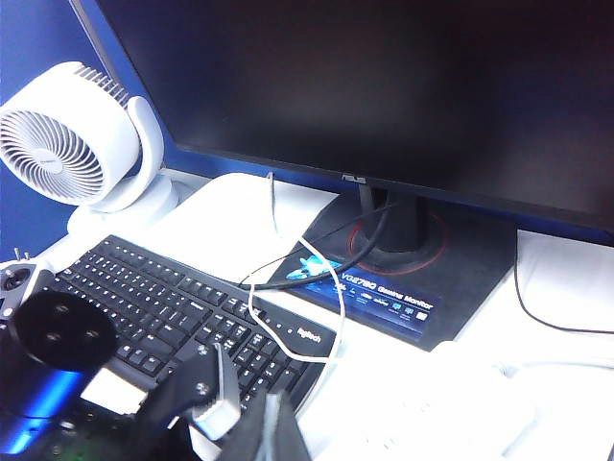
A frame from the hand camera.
Depth check: which is nearer the camera, the keyboard @ (173, 318) or the spot at (5, 76)?
keyboard @ (173, 318)
The spot at (278, 287) — depth? I need it in centimetres. Number only.
53.9
Let me check the distance from the spot at (434, 366) to the keyboard @ (173, 318). I need it in centimetres. Number only.
30.8
Give the depth of the spot at (178, 79) relative to the camera. I need it in centimetres. Number only.
50.5
